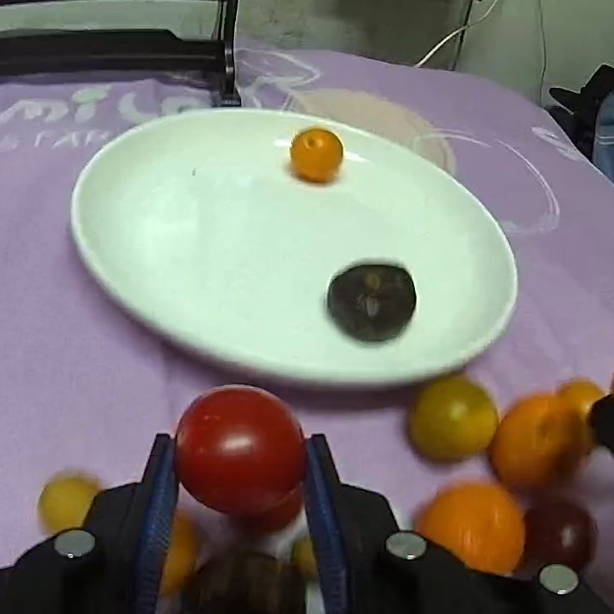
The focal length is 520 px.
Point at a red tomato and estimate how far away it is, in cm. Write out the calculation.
Pixel: (239, 441)
Edges: (176, 450), (304, 450)
Size in pixels = 304 - 176 = 128 px
Real size ≈ 2.7 cm
Distance from the camera = focal length × real size / size in pixels = 520 × 2.7 / 128 = 11.0 cm
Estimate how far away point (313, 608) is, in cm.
16.2
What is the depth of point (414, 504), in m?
0.195
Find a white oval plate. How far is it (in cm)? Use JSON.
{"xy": [193, 222], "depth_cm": 30.3}
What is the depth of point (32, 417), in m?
0.200
